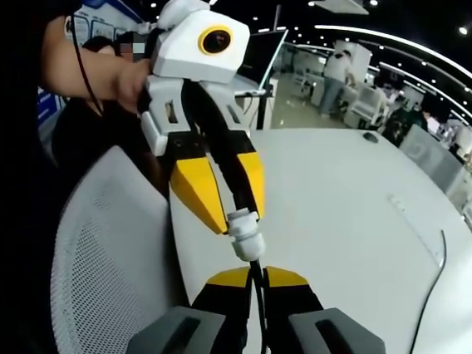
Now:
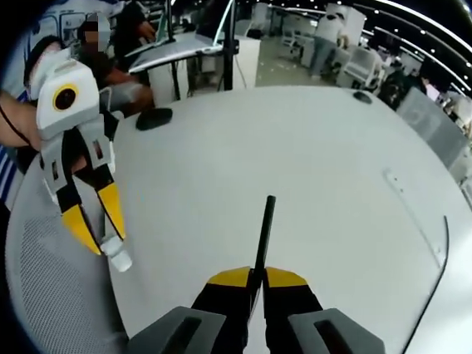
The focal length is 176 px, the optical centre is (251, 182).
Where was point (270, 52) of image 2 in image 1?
[282, 90]
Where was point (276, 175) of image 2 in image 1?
[313, 197]
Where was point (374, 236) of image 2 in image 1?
[383, 240]
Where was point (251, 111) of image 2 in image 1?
[287, 148]
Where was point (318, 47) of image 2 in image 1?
[328, 87]
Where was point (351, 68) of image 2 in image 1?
[358, 107]
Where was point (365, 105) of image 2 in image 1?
[372, 143]
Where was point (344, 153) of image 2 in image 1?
[358, 183]
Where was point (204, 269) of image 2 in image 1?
[272, 259]
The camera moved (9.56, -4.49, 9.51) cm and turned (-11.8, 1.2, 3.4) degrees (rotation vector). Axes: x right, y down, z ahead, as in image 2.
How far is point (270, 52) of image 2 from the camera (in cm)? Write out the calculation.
In image 1: (282, 90)
Lens distortion: too large to triangulate
Depth: about 365.6 cm
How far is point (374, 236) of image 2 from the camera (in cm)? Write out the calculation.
In image 1: (383, 240)
Lens distortion: too large to triangulate
Depth: about 24.5 cm
